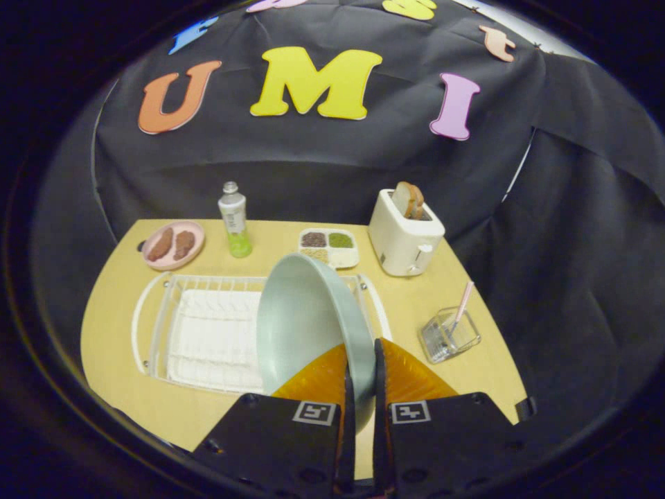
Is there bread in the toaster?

Yes, there is.

How far is the point at pixel (463, 305) from me, looking through this camera? (Unit: cm)

Approximately 35.2 centimeters

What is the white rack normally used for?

Drying dishes.

What's the depth of the pale grey-green plate at pixel (305, 319) in this frame? (Unit: cm)

Approximately 21.9 centimeters

Give the depth of point (472, 125) relative to the camera. (Unit: cm)

Approximately 57.3 centimeters

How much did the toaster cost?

The photo can't tell us what the toaster cost.

Find the depth of the bottle at pixel (234, 220). (Unit: cm)

Approximately 49.7 centimeters

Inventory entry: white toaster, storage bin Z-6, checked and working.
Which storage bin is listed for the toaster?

Bin Z-6.

